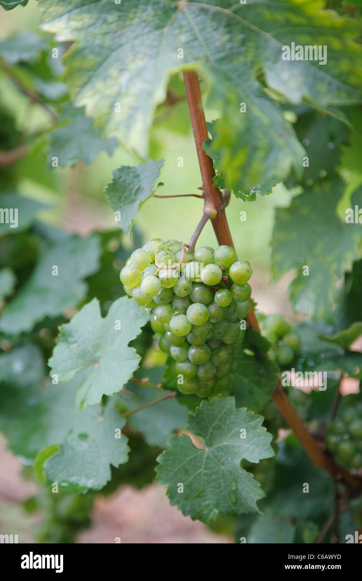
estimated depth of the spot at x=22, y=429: 64.6 cm
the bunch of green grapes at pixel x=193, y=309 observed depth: 41.8 cm
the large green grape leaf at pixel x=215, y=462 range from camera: 45.4 cm
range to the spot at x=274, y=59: 39.1 cm
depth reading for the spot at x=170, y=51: 38.9 cm
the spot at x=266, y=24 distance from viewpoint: 39.8 cm
